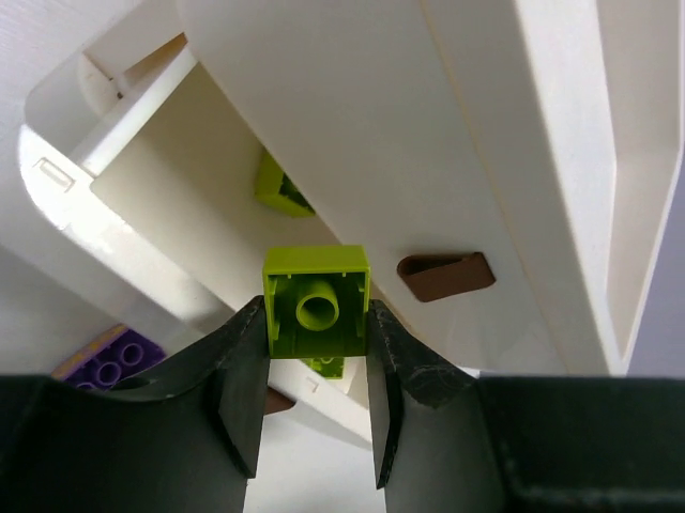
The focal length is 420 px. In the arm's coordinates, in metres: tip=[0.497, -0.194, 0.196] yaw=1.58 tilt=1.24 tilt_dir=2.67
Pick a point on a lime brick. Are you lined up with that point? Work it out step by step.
Lime brick: at (318, 301)
Spot straight below the gripper: (319, 307)
Gap right in the image ~ -0.006 m
Gap up in the image ~ 0.002 m
Image right, in the arm's axes = (cos(yaw), sin(yaw)) = (cos(1.58), sin(1.58)) = (-0.009, 1.000)
Image up, in the arm's axes = (-sin(yaw), cos(yaw)) = (-1.000, -0.009)
Move = gap right * image right + gap up * image up = -0.006 * (-0.009, 1.000) + 0.002 * (-1.000, -0.009) = (-0.002, -0.006) m
Target = tip + move = (0.497, -0.194) + (-0.002, -0.006) = (0.495, -0.200) m
Length of the move = sqrt((-0.002)**2 + (-0.006)**2) = 0.006 m
Lined up (within 0.02 m)? 0.006 < 0.02, so yes
